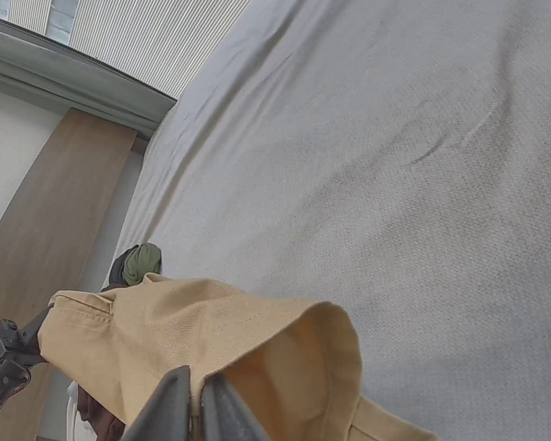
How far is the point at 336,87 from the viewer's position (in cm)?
28.4

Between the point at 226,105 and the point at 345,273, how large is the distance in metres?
0.451

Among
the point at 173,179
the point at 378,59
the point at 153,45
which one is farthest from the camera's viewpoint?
the point at 153,45

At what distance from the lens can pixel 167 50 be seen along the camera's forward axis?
1081 mm

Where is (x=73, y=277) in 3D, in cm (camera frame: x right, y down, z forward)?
(-73.5, 21.7, 83.4)

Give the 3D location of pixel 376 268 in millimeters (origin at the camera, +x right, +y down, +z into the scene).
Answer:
(67, 31, 184)

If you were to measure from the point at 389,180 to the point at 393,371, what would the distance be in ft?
0.405

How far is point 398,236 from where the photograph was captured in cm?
18.0

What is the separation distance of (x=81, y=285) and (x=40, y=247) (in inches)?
8.71

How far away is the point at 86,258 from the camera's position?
894 millimetres

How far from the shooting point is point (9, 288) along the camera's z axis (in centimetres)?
65.7

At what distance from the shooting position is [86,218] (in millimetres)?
960

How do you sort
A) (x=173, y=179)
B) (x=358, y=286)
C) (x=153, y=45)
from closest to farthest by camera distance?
(x=358, y=286)
(x=173, y=179)
(x=153, y=45)

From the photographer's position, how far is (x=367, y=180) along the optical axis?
0.709 feet

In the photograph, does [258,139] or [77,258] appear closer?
[258,139]

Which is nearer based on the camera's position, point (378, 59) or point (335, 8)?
point (378, 59)

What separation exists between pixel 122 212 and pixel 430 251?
1218 millimetres

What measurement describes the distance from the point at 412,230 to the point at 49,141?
1.414m

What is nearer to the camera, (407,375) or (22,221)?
(407,375)

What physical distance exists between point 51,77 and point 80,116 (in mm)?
252

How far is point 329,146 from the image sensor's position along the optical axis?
0.264 metres

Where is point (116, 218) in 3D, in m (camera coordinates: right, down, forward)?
(-0.686, -0.012, 1.072)

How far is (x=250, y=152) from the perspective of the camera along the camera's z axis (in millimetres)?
382
